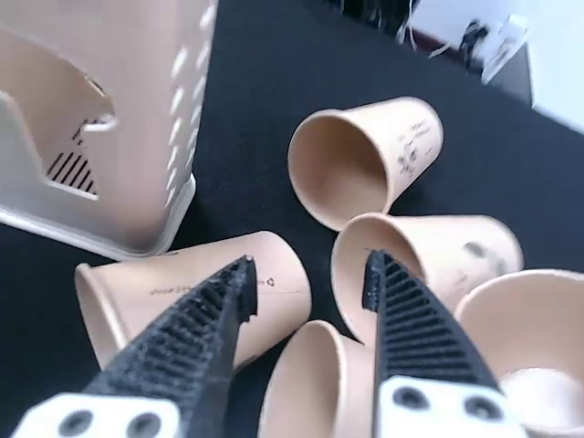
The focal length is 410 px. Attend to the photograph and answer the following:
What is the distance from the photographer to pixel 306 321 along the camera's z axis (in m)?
0.218

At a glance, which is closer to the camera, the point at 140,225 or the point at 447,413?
the point at 447,413

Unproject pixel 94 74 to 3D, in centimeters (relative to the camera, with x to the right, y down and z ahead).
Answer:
(-5.5, -4.0, 11.9)

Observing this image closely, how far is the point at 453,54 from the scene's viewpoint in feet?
4.108

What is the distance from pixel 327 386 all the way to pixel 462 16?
1287 mm

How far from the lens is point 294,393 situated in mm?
207

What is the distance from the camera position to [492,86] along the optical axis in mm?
391

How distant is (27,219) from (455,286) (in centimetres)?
21.7

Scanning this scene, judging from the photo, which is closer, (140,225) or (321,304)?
(140,225)

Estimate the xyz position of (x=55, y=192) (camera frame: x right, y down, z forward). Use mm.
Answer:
(-103, -9, 186)

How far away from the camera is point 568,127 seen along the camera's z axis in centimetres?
39.2

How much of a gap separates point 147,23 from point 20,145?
8.6 centimetres

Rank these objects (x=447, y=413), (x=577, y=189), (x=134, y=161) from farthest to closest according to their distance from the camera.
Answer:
1. (x=577, y=189)
2. (x=134, y=161)
3. (x=447, y=413)

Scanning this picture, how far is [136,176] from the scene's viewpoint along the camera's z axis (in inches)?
6.58

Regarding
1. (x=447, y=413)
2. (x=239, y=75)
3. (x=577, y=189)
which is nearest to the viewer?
(x=447, y=413)

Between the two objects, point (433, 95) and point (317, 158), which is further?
point (433, 95)

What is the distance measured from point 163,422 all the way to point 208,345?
0.078 feet

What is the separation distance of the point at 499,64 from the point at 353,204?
3.347 feet

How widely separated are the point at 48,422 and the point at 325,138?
224 mm

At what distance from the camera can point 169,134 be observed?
0.155 m

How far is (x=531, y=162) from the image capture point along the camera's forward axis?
36.1 centimetres

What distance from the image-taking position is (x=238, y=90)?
1.021ft

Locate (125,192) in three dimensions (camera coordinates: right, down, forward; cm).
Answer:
(-6.9, -0.9, 17.7)
